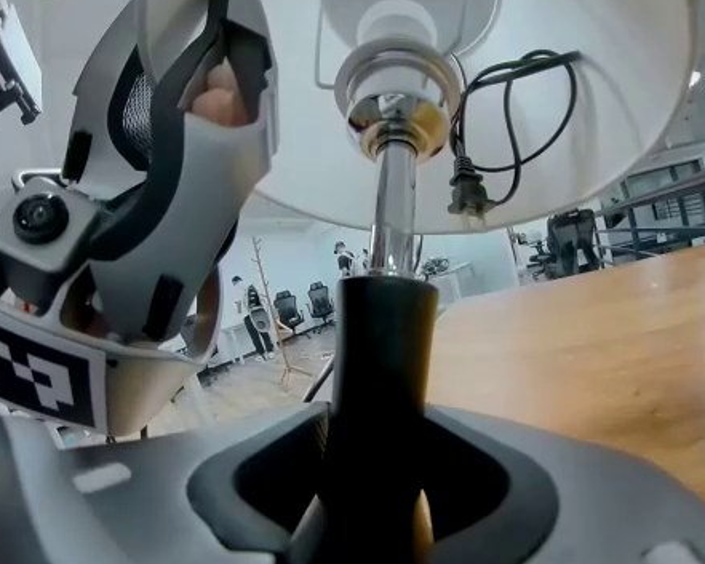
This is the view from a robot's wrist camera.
Prompt: Please report the distance between the lens and point (x=518, y=408).
Response: Approximately 0.204 m

Prompt: what depth is point (x=258, y=313) at
Response: Approximately 3.745 m

Prompt: Can you measure point (x=448, y=384) to point (x=258, y=313)?
Response: Approximately 3.822 m

